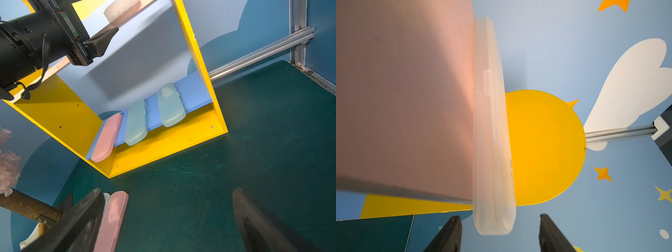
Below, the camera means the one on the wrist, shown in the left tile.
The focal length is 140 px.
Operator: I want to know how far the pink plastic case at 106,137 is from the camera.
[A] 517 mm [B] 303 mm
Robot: [A] 517 mm
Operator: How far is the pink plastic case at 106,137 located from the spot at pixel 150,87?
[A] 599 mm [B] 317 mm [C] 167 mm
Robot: [B] 317 mm
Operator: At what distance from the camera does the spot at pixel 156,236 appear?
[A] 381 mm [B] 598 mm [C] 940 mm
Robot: [A] 381 mm
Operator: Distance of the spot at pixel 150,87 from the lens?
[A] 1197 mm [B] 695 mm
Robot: [B] 695 mm
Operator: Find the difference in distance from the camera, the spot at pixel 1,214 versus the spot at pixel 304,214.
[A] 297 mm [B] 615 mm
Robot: [A] 297 mm
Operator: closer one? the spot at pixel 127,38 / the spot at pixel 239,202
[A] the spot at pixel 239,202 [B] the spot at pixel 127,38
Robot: [A] the spot at pixel 239,202
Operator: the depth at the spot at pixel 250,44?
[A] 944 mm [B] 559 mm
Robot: [B] 559 mm
